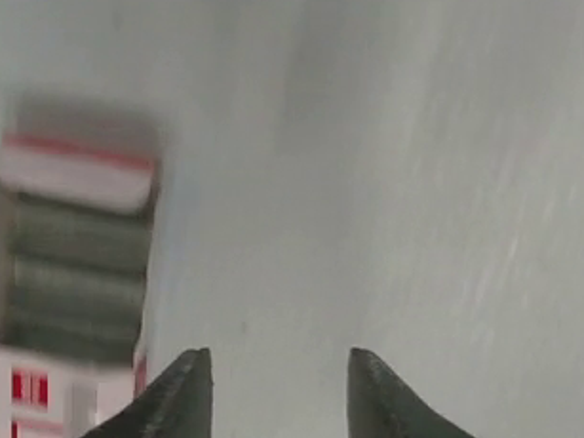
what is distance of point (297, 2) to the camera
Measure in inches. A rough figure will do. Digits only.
7
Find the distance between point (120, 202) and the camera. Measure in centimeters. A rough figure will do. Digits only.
18
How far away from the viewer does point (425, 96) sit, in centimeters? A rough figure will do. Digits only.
17
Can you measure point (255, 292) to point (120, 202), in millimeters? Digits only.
40
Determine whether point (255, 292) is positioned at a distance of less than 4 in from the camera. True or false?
False.
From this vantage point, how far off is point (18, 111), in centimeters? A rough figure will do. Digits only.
18
